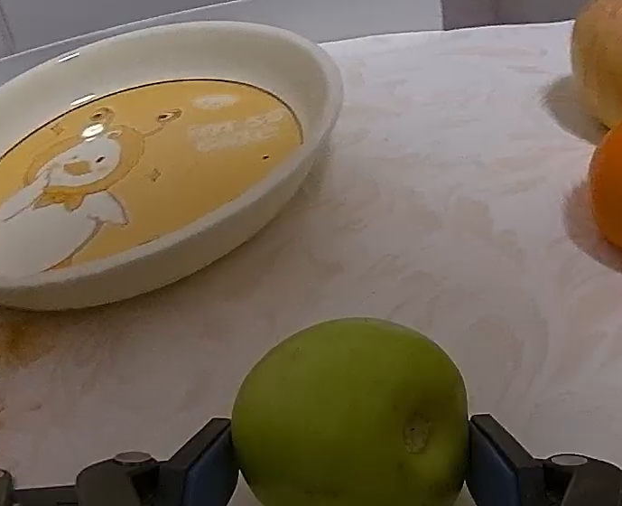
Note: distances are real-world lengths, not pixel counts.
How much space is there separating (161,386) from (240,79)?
0.596 feet

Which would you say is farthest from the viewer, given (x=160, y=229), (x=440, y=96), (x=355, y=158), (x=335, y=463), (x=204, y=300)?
(x=440, y=96)

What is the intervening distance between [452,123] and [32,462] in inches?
8.63

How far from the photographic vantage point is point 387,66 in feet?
1.117

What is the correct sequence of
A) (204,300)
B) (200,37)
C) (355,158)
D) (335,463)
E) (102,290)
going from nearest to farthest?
1. (335,463)
2. (102,290)
3. (204,300)
4. (355,158)
5. (200,37)

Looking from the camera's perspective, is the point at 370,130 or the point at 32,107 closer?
the point at 370,130

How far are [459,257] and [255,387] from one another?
0.379 feet

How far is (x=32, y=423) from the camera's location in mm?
203

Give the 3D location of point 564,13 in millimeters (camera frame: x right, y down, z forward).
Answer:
(358, -348, 879)

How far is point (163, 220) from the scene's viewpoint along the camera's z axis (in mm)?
263

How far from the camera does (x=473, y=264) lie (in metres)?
0.227

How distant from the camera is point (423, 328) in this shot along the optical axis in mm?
209

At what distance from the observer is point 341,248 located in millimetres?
244

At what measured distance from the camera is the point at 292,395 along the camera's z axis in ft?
0.427

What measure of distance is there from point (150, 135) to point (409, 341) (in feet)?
0.714

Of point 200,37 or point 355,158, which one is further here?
point 200,37

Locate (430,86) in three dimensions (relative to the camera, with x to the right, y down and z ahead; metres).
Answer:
(0.058, -0.082, 0.321)

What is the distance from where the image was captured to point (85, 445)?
19.4cm

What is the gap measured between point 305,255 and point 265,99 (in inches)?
4.25

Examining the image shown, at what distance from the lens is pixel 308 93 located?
0.294 meters

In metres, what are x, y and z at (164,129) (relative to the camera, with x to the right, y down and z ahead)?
(-0.071, -0.059, 0.318)

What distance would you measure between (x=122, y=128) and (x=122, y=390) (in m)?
0.161

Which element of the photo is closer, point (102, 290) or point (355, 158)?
point (102, 290)
